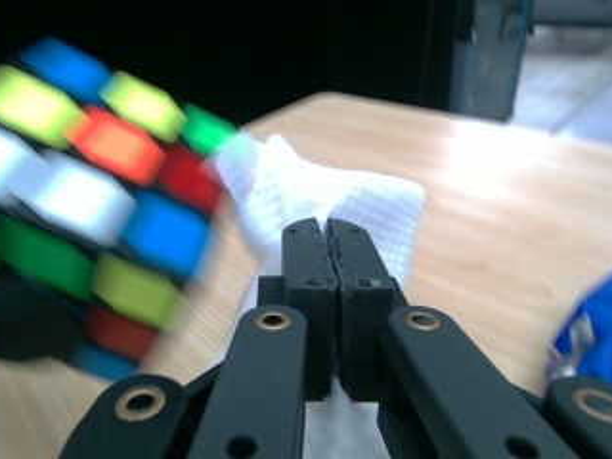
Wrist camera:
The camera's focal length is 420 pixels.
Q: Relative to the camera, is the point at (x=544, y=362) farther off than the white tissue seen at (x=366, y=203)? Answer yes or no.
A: Yes
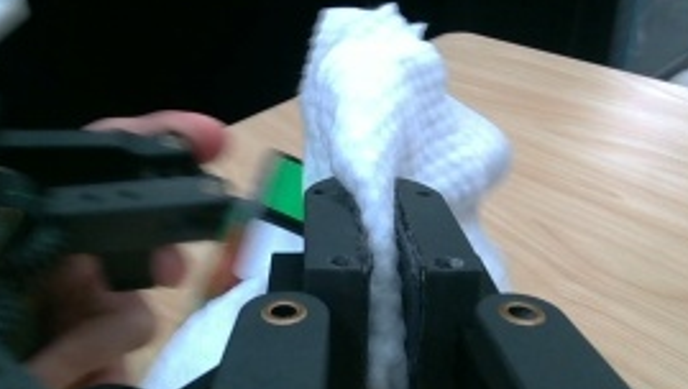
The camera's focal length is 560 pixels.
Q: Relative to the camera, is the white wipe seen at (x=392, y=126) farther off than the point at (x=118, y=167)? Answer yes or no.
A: No
